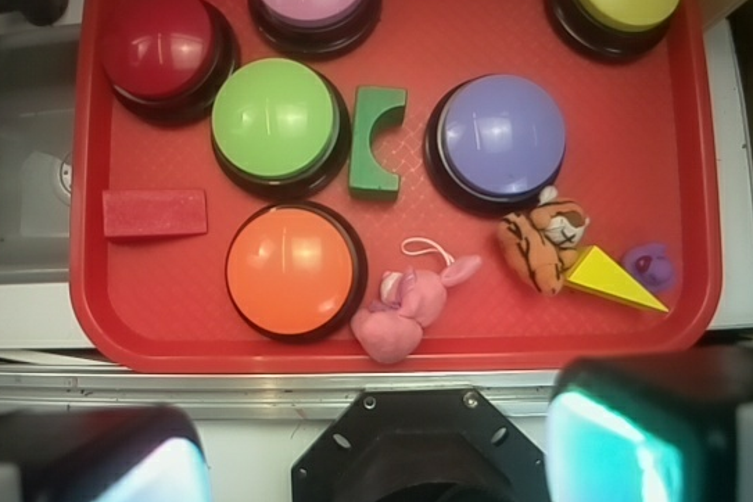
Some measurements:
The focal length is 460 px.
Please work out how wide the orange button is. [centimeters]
Close to 7.9 cm.

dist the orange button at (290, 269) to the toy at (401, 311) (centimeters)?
It's about 6.6 cm.

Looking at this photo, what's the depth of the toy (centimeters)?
Estimated at 24.9 cm.

